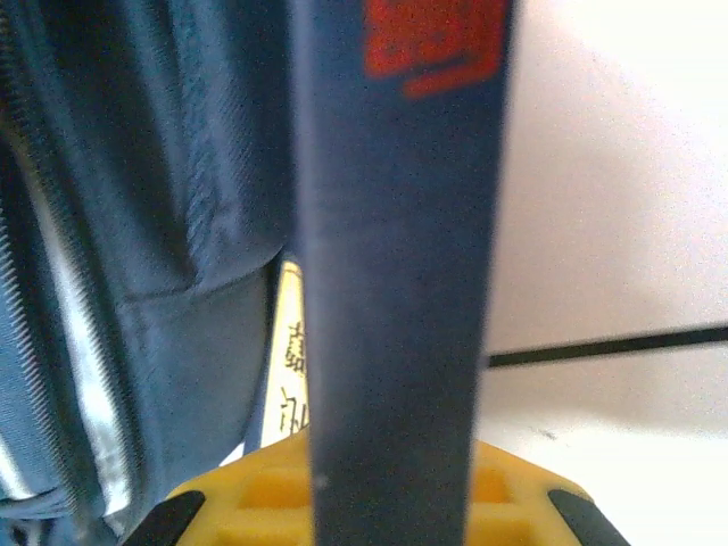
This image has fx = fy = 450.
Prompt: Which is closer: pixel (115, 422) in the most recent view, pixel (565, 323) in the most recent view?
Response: pixel (565, 323) in the most recent view

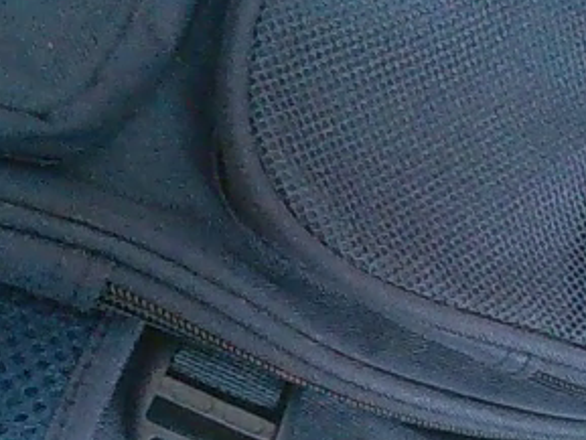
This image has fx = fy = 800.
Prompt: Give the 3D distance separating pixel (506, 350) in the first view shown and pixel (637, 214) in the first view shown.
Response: approximately 1.7 inches

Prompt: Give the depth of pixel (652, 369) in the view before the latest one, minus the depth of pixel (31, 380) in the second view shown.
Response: -1.5 inches

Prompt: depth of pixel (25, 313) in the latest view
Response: approximately 5.3 inches

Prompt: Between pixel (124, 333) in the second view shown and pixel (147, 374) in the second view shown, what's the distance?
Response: approximately 0.4 inches

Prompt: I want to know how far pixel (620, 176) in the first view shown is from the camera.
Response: approximately 3.6 inches

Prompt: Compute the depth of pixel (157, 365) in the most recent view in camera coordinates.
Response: approximately 5.7 inches

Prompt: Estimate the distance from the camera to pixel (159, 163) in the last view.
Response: approximately 5.7 inches

